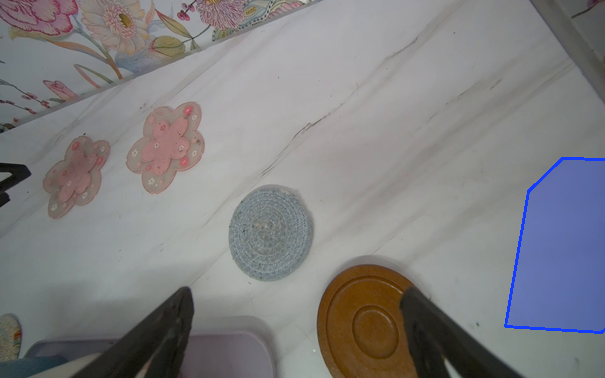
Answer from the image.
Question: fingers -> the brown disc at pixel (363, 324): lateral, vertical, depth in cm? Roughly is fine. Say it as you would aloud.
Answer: Seven centimetres right, then twelve centimetres down, then six centimetres forward

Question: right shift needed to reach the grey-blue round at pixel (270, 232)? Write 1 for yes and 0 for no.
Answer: 0

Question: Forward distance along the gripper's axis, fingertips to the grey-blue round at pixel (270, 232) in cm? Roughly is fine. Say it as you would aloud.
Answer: Fourteen centimetres

